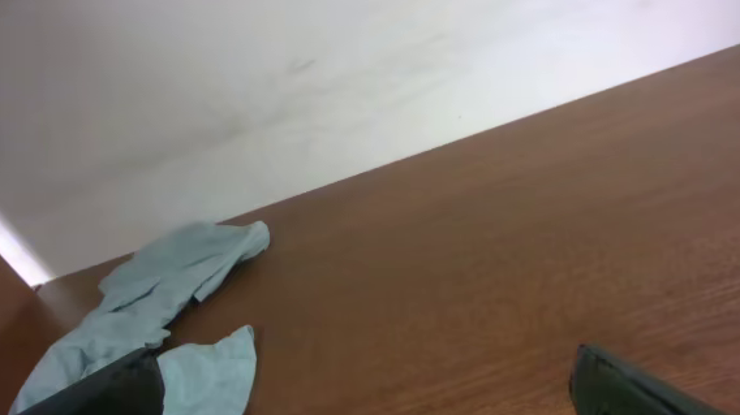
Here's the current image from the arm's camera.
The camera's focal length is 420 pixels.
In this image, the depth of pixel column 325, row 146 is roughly 61.0 centimetres.
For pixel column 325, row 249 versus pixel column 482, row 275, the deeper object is pixel column 325, row 249.
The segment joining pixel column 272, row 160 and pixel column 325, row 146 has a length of 7.8 centimetres.
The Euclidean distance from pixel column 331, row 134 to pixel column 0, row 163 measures 46.2 centimetres.
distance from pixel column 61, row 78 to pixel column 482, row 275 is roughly 56.9 centimetres
